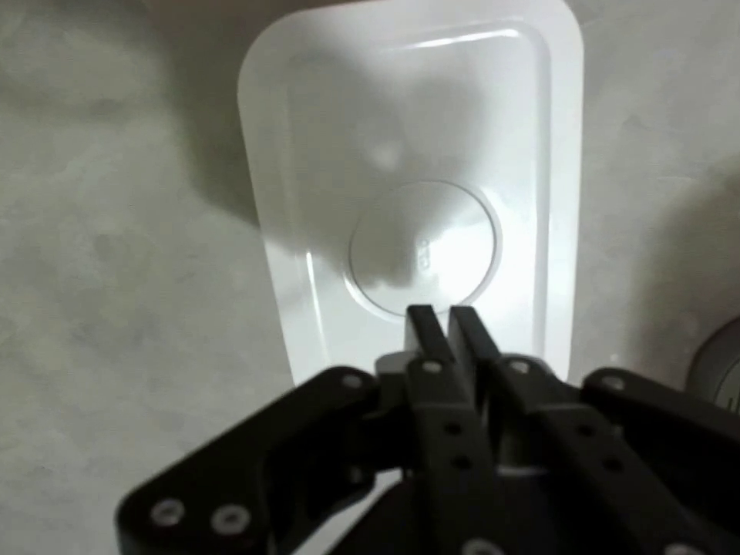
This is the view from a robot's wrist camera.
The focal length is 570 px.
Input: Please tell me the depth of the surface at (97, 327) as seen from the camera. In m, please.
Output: 0.37 m
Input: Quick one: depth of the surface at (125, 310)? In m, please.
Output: 0.36 m
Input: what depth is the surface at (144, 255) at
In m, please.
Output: 0.35 m
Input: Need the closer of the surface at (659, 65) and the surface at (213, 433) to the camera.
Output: the surface at (659, 65)
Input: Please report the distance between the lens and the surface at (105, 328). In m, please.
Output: 0.37 m
